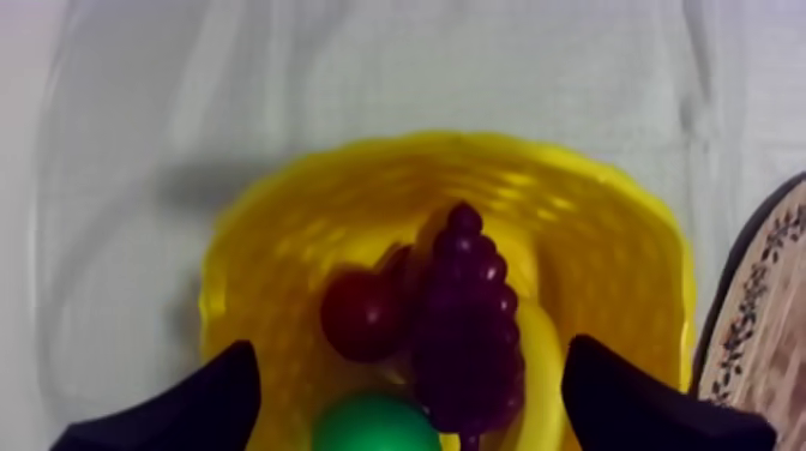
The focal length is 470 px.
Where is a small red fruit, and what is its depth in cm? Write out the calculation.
Location: (360, 314)
Opposite edges: (320, 314), (413, 301)
Size in pixels = sqrt((413 - 320)**2 + (314 - 301)**2) = 94 px
Physical size ~ 4.6 cm
Depth = focal length * physical size / size in pixels = 470 * 4.6 / 94 = 23.0 cm
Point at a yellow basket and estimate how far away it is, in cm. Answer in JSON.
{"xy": [600, 228], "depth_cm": 19.4}
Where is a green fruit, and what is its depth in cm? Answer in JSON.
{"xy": [374, 427], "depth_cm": 20.4}
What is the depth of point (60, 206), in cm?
30.4
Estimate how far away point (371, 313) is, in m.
0.216
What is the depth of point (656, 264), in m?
0.168
